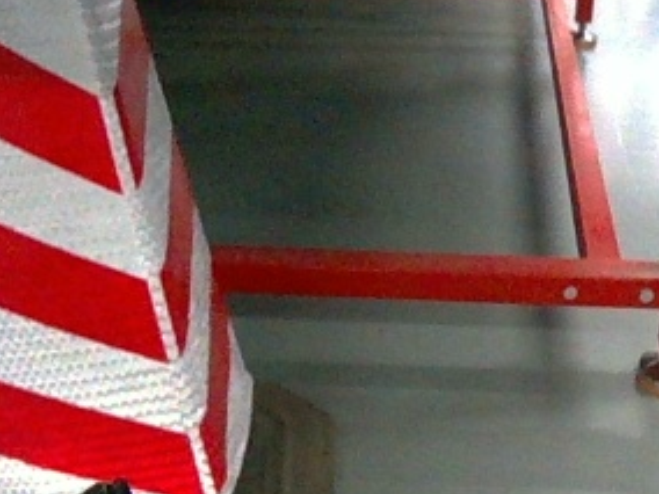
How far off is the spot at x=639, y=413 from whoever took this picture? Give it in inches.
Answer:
approximately 39 inches
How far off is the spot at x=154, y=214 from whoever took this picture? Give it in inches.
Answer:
approximately 27 inches
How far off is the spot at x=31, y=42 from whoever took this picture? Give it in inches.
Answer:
approximately 24 inches
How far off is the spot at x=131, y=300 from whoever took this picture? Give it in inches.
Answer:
approximately 27 inches
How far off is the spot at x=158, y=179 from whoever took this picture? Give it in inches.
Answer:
approximately 28 inches
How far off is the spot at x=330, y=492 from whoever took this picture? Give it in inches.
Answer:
approximately 34 inches
